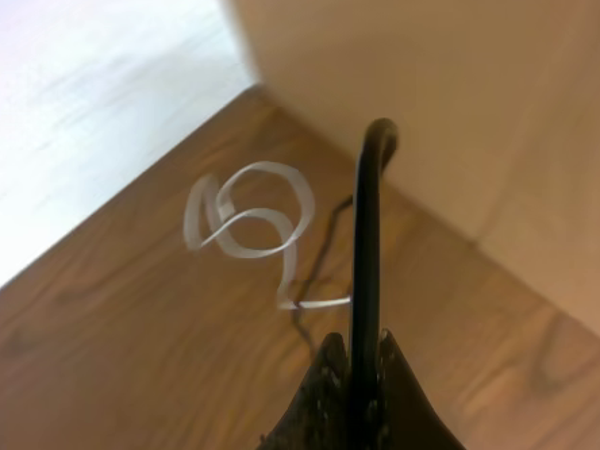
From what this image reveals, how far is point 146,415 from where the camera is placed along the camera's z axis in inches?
19.91

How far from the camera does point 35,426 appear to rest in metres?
0.521

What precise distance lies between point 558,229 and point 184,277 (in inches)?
16.94

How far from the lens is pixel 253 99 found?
2.244 ft

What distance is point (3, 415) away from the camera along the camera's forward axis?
1.746 feet

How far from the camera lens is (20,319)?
1.908 ft

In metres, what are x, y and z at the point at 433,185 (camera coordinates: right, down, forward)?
(0.154, -0.045, 0.491)

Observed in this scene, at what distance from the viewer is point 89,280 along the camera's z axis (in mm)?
591

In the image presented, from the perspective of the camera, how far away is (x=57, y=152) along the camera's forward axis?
0.538 meters

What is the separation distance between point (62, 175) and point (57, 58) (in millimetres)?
147

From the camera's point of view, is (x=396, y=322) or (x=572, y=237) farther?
(x=396, y=322)

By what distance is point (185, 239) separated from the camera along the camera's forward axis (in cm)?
59.5

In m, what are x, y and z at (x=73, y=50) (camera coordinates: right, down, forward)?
(-0.234, -0.182, 0.479)

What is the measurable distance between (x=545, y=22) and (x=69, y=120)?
19.40 inches

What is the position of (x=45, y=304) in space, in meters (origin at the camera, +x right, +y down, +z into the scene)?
(-0.316, 0.100, 0.586)

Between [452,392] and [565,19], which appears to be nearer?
[565,19]

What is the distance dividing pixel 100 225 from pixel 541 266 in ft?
1.828

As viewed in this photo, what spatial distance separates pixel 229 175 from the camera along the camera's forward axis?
0.629 m

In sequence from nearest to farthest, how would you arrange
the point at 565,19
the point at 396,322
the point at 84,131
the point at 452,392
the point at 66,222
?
the point at 565,19 → the point at 452,392 → the point at 396,322 → the point at 84,131 → the point at 66,222

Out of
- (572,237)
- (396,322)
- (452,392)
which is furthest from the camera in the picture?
(396,322)

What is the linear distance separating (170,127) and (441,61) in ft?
1.374

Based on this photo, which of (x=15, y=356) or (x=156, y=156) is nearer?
(x=15, y=356)

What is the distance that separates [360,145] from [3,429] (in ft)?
1.715
